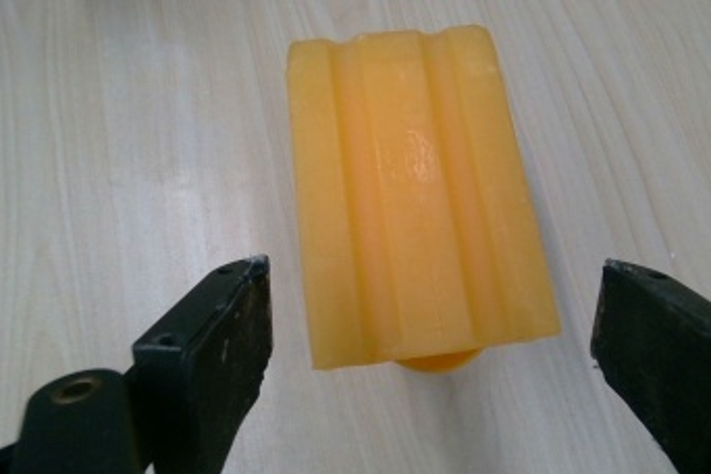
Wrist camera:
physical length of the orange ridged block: 11 centimetres
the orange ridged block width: 7 centimetres
